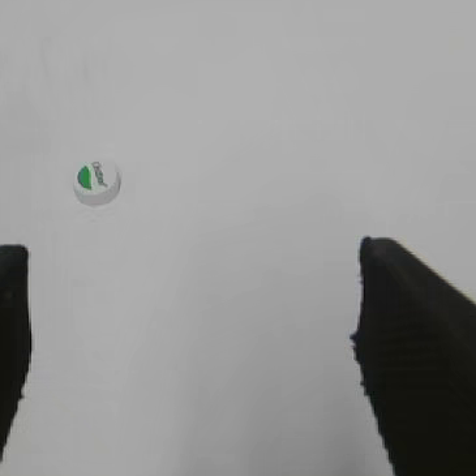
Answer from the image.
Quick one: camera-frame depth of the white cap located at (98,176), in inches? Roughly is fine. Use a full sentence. Looking through the camera, the white cap located at (98,176) is about 17 in away.
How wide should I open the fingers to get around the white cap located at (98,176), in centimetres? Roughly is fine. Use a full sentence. To fit around the white cap located at (98,176), the fingers should spread 3 cm.
